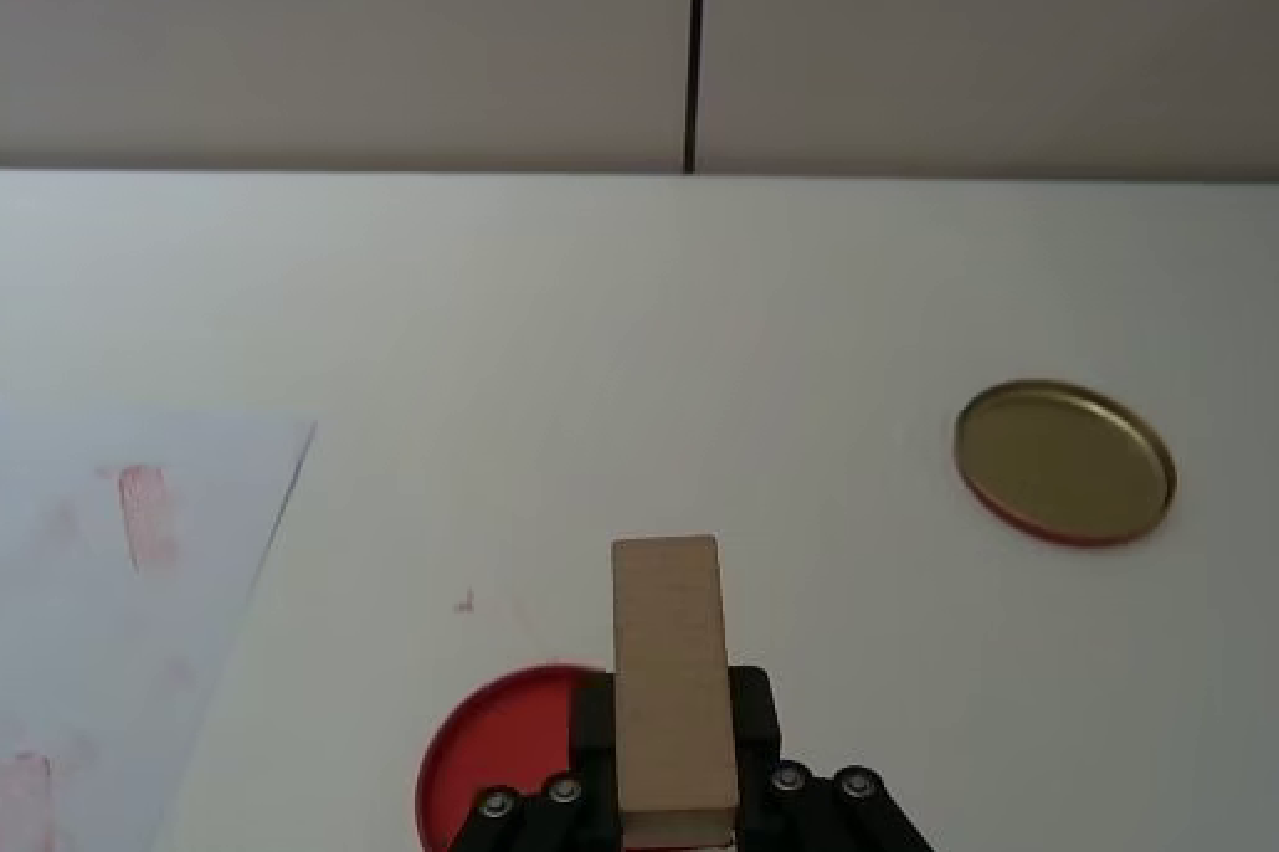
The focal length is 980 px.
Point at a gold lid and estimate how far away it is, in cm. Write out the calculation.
Pixel: (1066, 458)
Edge pixels: (962, 413), (1167, 515)
Size in the image = sqrt((1167 - 962)^2 + (515 - 413)^2) = 229 px
Physical size: about 6.7 cm
Distance from the camera = focal length * physical size / size in the image = 980 * 6.7 / 229 = 28.7 cm
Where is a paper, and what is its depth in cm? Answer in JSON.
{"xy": [1, 599], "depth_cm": 26.9}
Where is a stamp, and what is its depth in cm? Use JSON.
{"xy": [669, 671], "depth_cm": 15.7}
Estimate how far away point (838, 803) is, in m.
0.145
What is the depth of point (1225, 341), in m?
0.351
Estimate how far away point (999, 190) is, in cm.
40.9
